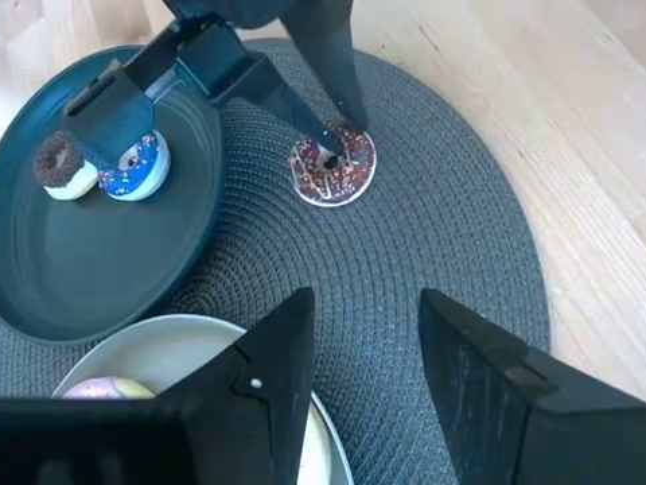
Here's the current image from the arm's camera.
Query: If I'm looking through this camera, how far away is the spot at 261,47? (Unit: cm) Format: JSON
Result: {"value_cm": 29.0}
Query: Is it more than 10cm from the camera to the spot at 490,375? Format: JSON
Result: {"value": false}
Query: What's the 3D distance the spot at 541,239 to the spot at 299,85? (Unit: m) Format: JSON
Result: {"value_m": 0.165}
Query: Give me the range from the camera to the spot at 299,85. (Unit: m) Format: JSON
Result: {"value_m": 0.270}
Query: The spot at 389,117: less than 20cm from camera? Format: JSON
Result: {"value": false}
